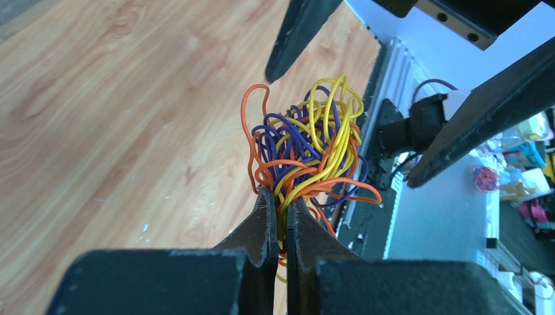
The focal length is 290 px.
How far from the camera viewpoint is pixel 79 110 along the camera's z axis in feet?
0.977

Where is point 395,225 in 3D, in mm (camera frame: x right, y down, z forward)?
(226, 130, 548)

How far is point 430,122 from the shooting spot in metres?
0.464

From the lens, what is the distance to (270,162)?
130 mm

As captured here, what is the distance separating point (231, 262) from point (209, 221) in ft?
1.089

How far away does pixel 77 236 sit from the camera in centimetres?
27.5

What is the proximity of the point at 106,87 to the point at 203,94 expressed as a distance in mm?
109

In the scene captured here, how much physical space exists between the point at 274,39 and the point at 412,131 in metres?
0.281

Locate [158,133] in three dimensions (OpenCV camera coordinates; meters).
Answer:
(-0.136, -0.028, 0.339)

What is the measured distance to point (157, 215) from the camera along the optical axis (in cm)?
31.9

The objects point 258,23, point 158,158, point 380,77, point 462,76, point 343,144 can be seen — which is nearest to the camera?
point 343,144

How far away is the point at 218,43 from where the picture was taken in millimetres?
412

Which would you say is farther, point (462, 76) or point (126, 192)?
point (462, 76)

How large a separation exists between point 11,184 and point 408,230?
23.36 inches

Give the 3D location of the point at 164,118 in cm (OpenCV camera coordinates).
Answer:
(-13.2, -4.6, 34.6)

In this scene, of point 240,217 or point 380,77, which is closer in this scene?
point 240,217

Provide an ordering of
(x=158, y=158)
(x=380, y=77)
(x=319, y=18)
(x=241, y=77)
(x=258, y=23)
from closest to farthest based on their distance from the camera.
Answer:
(x=319, y=18) → (x=158, y=158) → (x=241, y=77) → (x=258, y=23) → (x=380, y=77)

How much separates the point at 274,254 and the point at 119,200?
281 millimetres

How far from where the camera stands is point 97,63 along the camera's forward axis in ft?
1.041

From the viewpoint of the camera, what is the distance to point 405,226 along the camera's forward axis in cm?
56.5

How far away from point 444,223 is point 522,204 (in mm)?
3633

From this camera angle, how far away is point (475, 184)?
78.1 centimetres

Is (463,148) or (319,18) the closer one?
(463,148)
